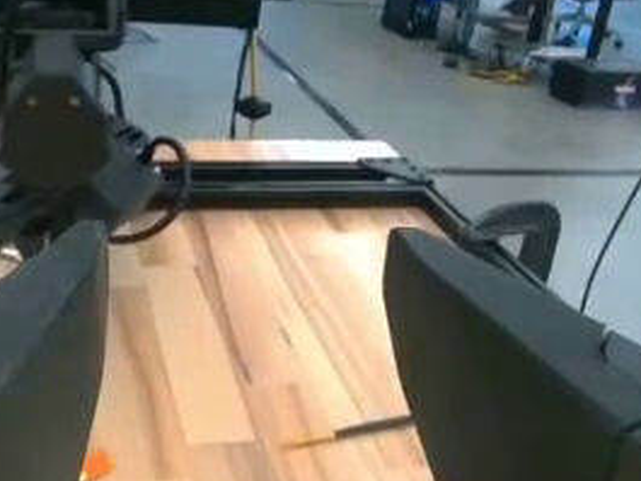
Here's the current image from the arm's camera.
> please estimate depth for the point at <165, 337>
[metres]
Roughly 0.541 m.
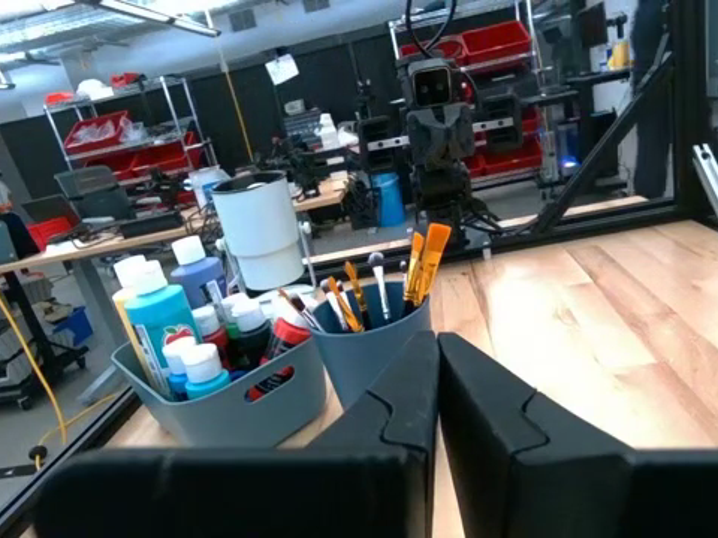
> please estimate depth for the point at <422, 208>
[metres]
Roughly 0.729 m.
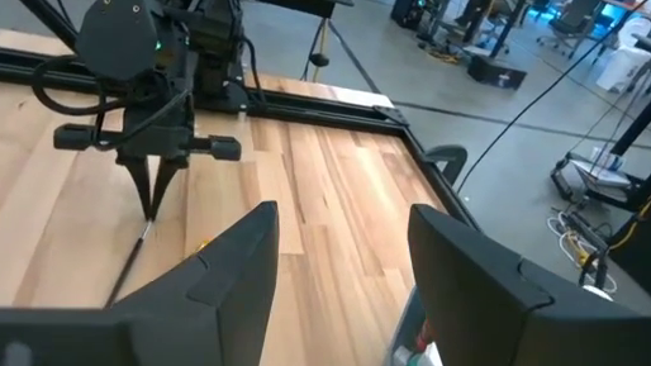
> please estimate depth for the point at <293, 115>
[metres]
Roughly 0.715 m.
